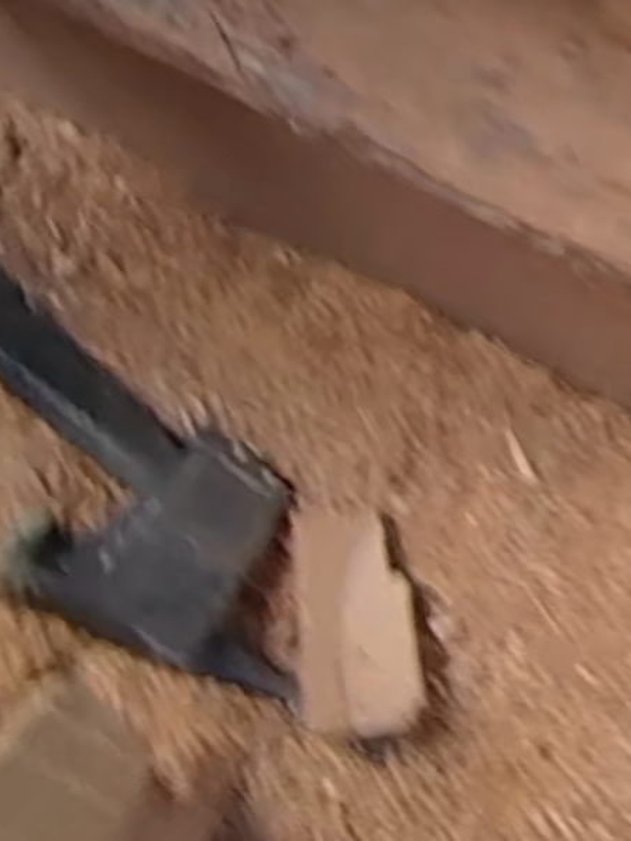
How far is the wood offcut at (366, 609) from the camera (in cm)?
53.5
